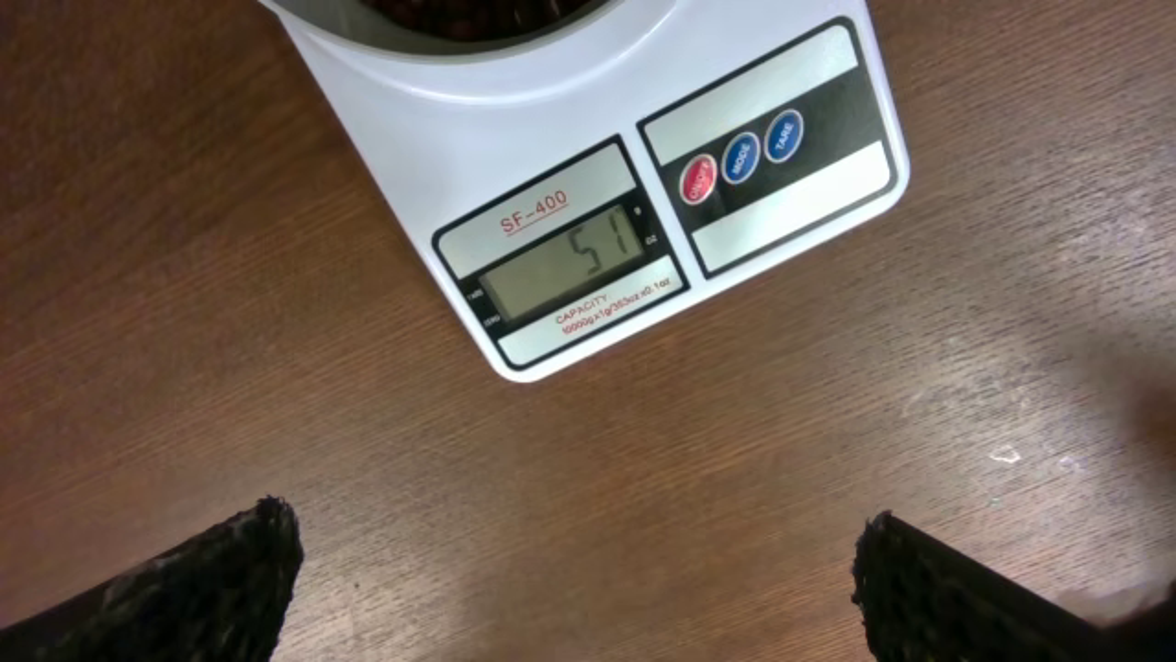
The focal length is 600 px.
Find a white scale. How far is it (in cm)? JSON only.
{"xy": [618, 159], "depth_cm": 18.4}
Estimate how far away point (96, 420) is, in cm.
23.5
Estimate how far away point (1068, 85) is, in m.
0.196
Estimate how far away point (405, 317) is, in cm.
22.1
